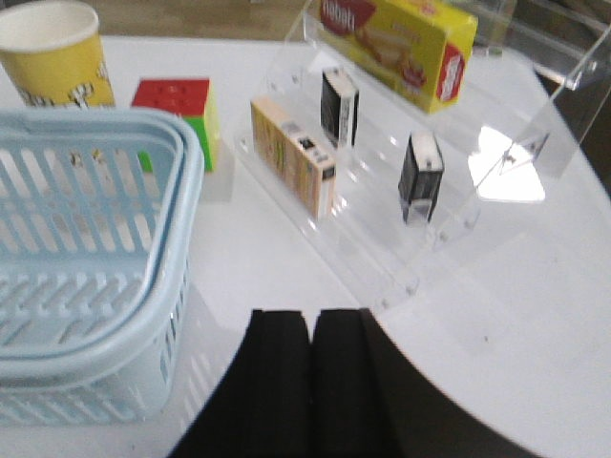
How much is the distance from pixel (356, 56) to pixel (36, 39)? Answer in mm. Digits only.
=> 356
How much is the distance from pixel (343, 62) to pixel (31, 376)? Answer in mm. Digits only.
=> 433
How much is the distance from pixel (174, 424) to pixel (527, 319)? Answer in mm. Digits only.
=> 348
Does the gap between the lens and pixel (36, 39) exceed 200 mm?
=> yes
